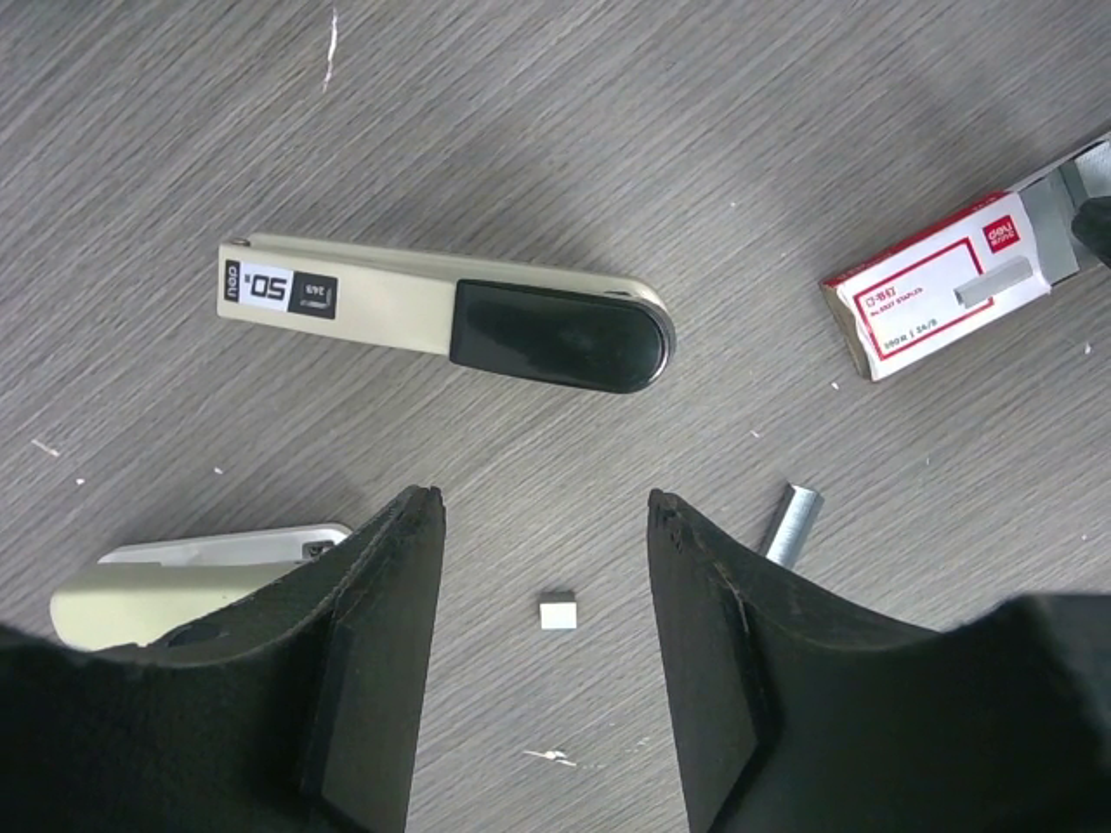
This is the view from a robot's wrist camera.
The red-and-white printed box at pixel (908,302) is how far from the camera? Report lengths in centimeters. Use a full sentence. The red-and-white printed box at pixel (908,302) has a depth from the camera of 23.7 cm.
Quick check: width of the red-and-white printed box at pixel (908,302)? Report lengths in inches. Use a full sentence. The red-and-white printed box at pixel (908,302) measures 1.6 in across.
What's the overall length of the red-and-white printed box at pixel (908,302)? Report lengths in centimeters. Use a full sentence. In real life, the red-and-white printed box at pixel (908,302) is about 7.0 cm long.
